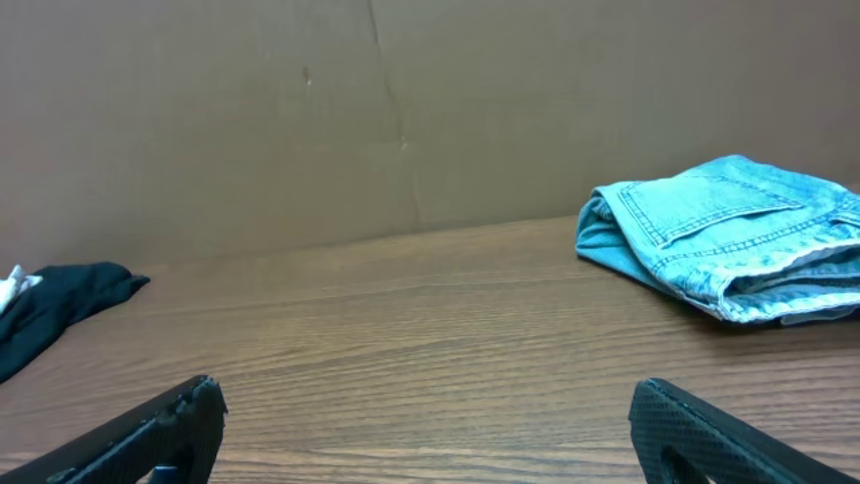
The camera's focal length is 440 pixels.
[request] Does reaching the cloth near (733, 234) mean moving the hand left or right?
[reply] I'm going with right.
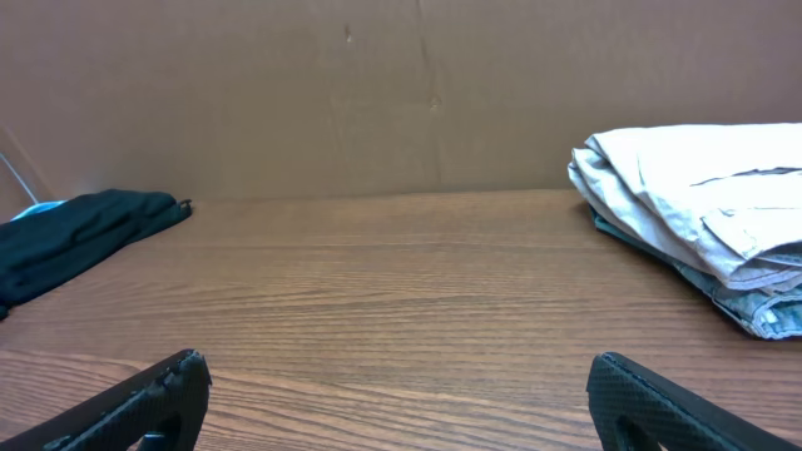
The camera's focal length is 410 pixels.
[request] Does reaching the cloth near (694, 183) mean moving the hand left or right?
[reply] I'm going with right.
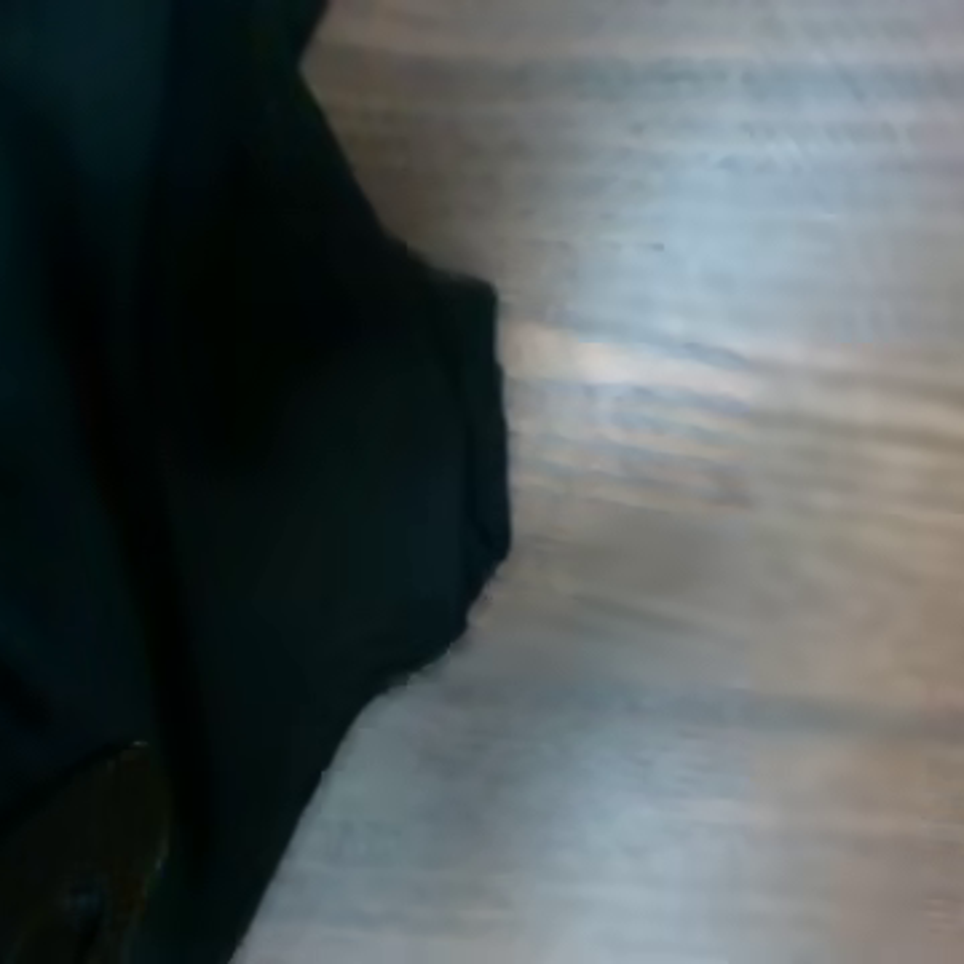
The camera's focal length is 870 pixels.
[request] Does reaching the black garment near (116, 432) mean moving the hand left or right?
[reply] I'm going with left.
